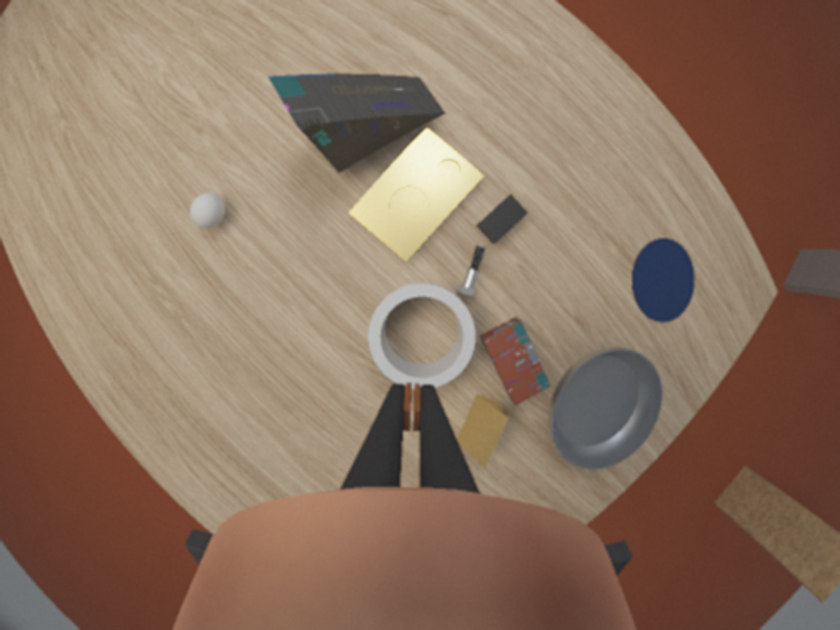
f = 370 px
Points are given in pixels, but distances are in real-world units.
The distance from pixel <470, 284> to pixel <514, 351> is 3.2 inches.
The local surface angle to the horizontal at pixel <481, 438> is 59 degrees.
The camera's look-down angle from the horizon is 82 degrees.
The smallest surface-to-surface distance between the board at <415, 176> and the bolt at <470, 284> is 1.6 inches.
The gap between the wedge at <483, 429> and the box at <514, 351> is 0.5 inches.
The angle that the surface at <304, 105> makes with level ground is 47 degrees.
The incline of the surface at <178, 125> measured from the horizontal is 0 degrees.
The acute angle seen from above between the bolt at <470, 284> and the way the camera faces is 18 degrees.
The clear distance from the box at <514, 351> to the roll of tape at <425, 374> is 0.5 inches.
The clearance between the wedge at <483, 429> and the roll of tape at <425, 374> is 1.8 inches.
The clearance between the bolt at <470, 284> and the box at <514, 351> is 1.5 inches.
